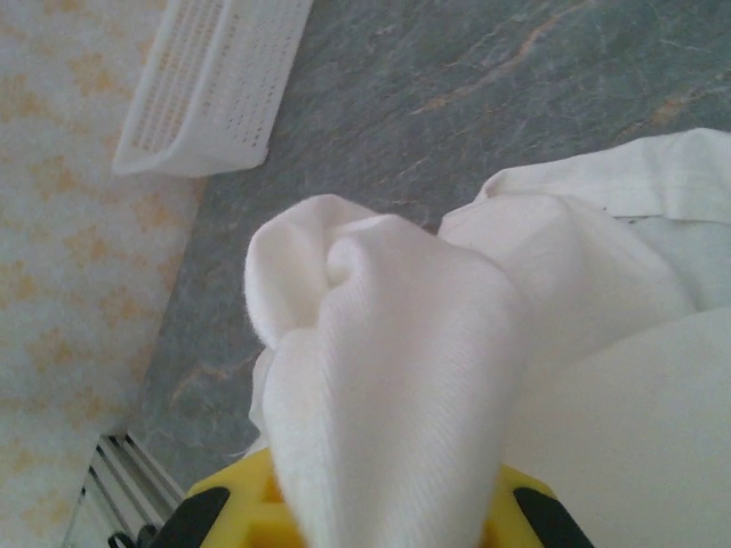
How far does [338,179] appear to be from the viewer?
1.337 ft

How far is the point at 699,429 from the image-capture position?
0.18 meters

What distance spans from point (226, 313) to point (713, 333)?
419 mm

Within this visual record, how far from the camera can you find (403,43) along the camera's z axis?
397 mm

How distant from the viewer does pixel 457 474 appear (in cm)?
6.3

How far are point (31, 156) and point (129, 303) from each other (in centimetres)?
22.0

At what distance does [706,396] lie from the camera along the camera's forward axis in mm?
180

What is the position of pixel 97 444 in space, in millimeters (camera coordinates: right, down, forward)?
(-383, 245, 622)

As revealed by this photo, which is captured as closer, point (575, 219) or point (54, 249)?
point (575, 219)

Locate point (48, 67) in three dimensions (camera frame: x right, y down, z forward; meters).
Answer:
(-0.396, -0.249, 0.544)

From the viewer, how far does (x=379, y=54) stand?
41.8 cm

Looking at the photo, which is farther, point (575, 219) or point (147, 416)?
point (147, 416)

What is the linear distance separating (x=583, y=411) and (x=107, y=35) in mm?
695

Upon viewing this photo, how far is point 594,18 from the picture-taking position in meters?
0.27

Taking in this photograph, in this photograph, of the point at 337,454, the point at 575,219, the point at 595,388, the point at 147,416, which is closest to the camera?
the point at 337,454

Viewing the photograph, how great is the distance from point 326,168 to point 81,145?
0.37 meters

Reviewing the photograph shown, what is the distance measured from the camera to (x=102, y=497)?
0.56 meters

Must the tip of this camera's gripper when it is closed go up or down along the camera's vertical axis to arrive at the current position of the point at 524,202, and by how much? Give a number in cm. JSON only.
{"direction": "up", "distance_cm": 7.3}

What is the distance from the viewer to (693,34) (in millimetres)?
232

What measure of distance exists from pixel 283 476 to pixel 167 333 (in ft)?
1.84

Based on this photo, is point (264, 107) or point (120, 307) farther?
point (120, 307)

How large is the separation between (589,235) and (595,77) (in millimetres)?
106

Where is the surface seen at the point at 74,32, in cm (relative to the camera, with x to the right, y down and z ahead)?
(-37.3, -30.1, 55.9)

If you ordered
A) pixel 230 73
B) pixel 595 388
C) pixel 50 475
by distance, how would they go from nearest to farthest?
pixel 595 388 < pixel 230 73 < pixel 50 475

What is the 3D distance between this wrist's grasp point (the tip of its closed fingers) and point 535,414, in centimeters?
14.9

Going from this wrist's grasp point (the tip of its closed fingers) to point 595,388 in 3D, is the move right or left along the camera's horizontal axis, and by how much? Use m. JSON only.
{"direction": "right", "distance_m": 0.102}

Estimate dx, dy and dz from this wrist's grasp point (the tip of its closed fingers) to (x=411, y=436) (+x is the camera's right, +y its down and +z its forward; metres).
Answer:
(0.006, -0.010, -0.027)
